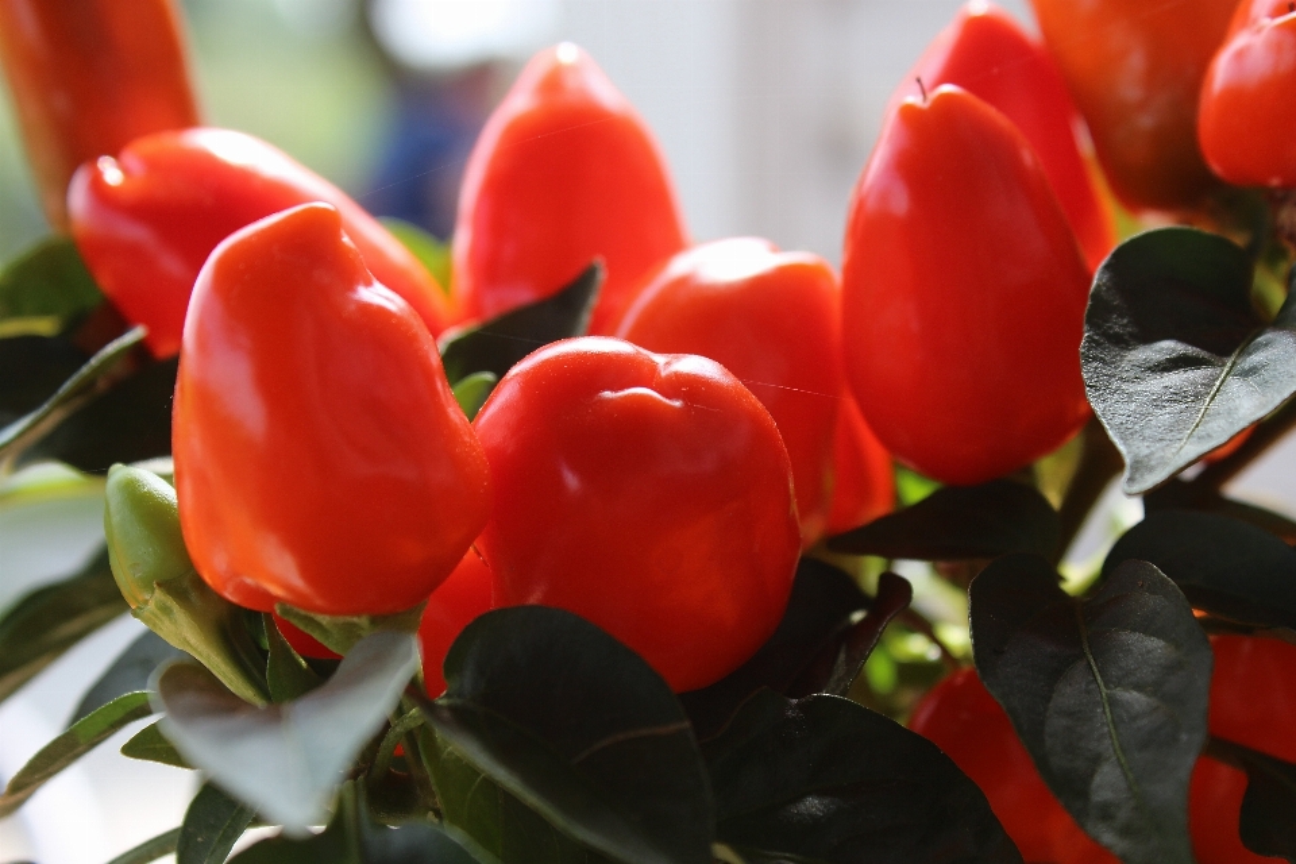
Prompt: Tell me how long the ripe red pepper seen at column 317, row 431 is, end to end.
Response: 3.2 centimeters

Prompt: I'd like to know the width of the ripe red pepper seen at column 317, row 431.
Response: 2.2 centimeters

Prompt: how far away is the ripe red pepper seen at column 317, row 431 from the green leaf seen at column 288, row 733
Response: 2.4 centimeters

